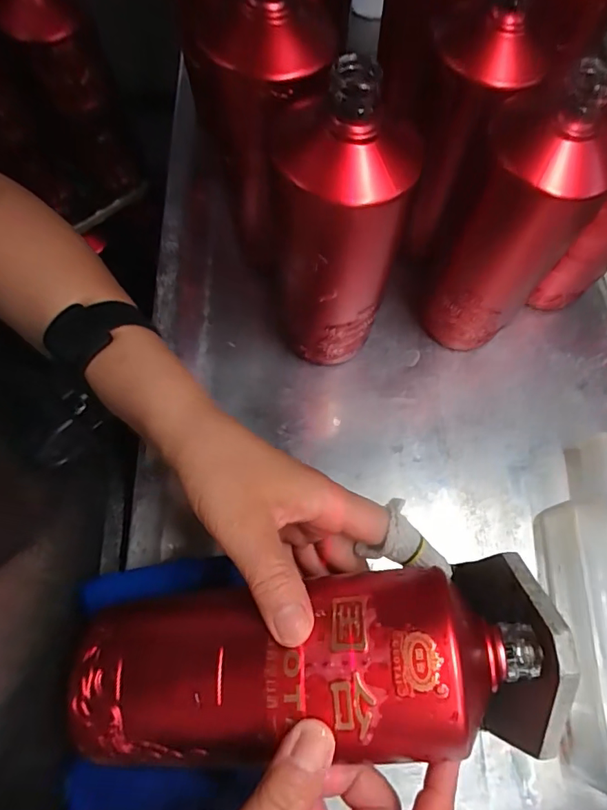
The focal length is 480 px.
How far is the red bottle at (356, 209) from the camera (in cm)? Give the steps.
Opposite edges: (342, 55), (356, 350)
True size ≈ 19.0 cm
Apparent size = √((356 - 342)² + (350 - 55)²) = 295 px
Distance = focal length × true size / apparent size = 480 × 19.0 / 295 = 30.9 cm
